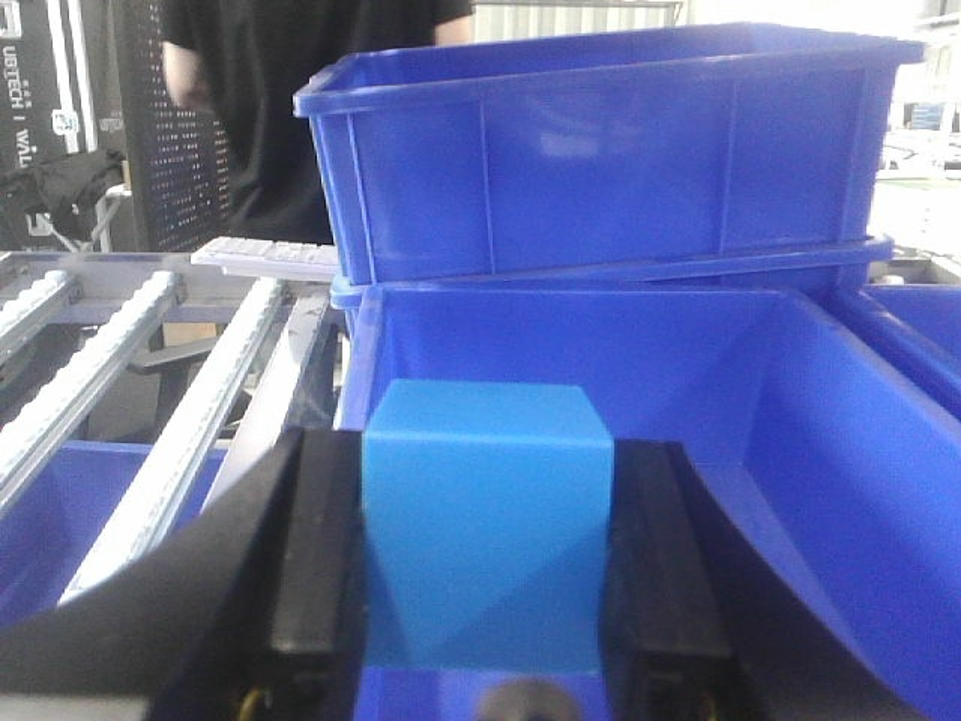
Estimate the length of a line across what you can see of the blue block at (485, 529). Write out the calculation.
True size ≈ 4.5 cm
Endpoints: (481, 671), (491, 383)
Size in pixels = √((491 − 481)² + (671 − 383)²) = 288 px
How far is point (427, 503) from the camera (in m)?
0.104
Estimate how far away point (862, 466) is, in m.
0.481
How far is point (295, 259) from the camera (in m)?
0.973
